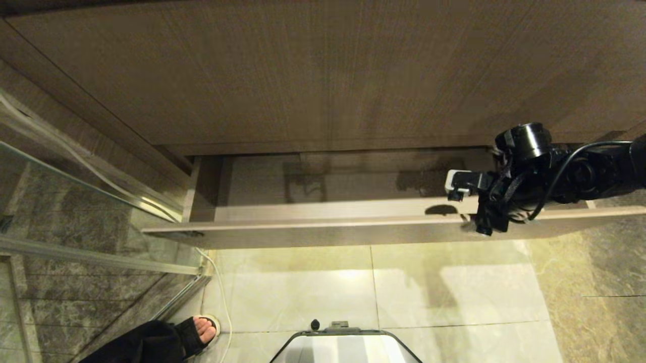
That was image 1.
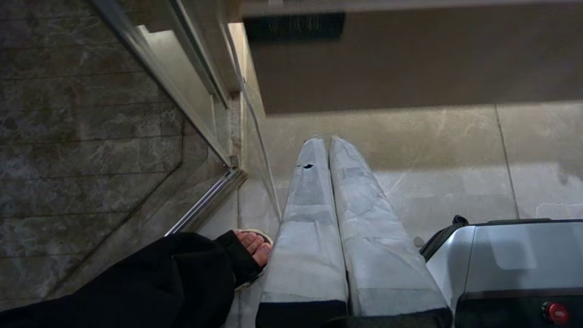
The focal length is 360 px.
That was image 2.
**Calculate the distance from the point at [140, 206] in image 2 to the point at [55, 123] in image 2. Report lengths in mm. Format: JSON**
{"result_mm": 249}

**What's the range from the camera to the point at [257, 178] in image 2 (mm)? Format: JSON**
{"result_mm": 681}

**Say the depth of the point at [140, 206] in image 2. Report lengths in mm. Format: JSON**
{"result_mm": 649}

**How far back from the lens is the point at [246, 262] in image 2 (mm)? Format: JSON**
{"result_mm": 589}

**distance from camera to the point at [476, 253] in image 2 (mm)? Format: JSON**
{"result_mm": 432}

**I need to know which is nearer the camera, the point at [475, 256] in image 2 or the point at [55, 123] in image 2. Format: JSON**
{"result": "point at [475, 256] in image 2"}

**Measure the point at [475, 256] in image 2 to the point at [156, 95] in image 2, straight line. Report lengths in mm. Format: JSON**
{"result_mm": 627}

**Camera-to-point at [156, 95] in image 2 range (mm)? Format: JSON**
{"result_mm": 715}

